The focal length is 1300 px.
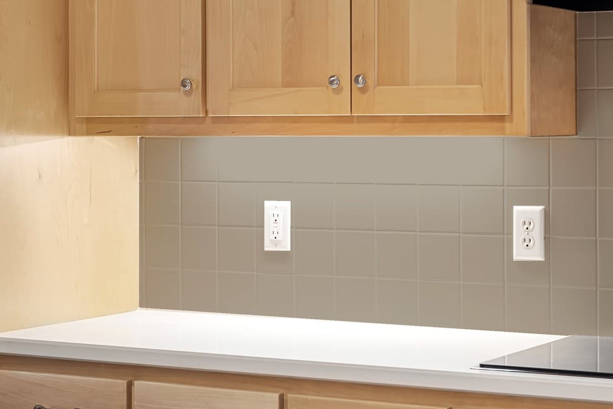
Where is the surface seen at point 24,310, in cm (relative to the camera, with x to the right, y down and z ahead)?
(-67, 25, 312)

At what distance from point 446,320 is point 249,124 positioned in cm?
67

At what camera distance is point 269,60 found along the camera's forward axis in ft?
9.63

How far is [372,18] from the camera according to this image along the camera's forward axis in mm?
2809

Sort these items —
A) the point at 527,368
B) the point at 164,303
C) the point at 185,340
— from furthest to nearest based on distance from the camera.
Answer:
1. the point at 164,303
2. the point at 185,340
3. the point at 527,368

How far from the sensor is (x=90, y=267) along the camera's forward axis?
11.0ft

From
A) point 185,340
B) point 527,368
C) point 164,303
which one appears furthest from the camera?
point 164,303

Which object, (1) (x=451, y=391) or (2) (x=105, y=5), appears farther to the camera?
(2) (x=105, y=5)

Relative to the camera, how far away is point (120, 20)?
3104 mm

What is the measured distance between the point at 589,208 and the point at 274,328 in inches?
31.6

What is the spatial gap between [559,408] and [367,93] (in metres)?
0.80

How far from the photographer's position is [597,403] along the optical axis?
2.38 meters

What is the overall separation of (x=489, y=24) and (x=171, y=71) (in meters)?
0.79

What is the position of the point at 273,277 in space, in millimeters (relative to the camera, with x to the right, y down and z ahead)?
(-84, 186, 3342)

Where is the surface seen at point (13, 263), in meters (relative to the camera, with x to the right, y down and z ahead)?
(-0.69, 0.14, 3.08)

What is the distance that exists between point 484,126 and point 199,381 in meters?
0.81

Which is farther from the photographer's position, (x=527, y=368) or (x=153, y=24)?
(x=153, y=24)

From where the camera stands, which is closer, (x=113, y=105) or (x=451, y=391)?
(x=451, y=391)

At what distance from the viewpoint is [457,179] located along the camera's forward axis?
10.2ft

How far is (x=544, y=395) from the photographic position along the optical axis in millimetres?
2420

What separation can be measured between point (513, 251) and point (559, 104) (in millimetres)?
388

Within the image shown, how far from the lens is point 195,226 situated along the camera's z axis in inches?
136

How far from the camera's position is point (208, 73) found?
3.01 metres
